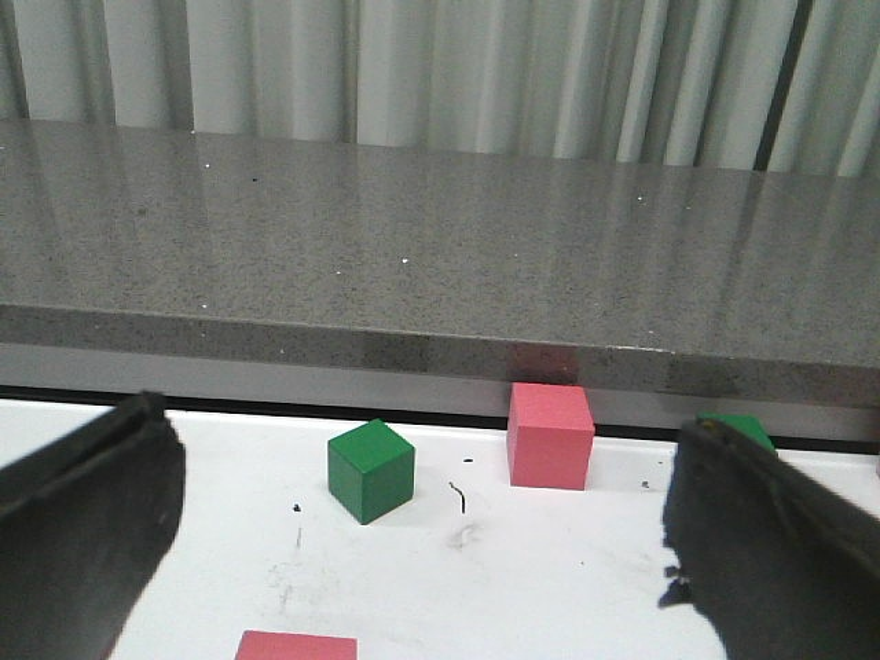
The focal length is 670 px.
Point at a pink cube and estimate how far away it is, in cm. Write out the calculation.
Location: (552, 429)
Edges: (547, 487), (553, 386)
Size in the image = √((553 − 547)² + (487 − 386)²) = 101 px
Actual size ≈ 8.1 cm
Depth = focal length × actual size / size in the image = 670 × 8.1 / 101 = 53.7 cm
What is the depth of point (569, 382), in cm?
58.5
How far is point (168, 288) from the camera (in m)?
0.618
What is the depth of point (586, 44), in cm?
103.6
